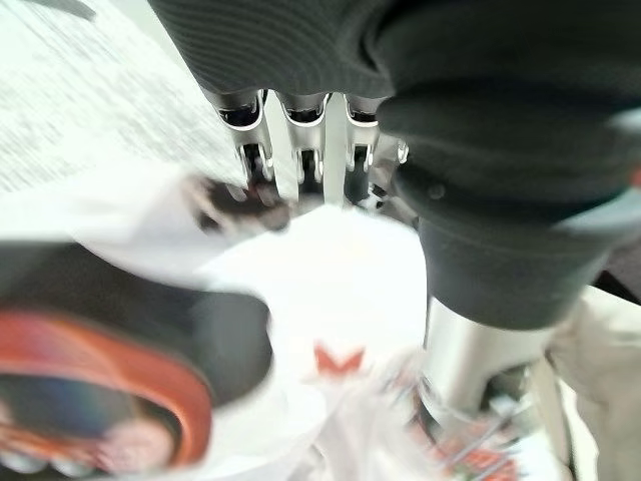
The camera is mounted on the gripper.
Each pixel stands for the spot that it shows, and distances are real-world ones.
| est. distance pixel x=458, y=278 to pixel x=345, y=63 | 0.06 metres |
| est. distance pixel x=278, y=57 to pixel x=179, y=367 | 0.17 metres |
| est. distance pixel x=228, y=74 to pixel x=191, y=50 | 0.01 metres |
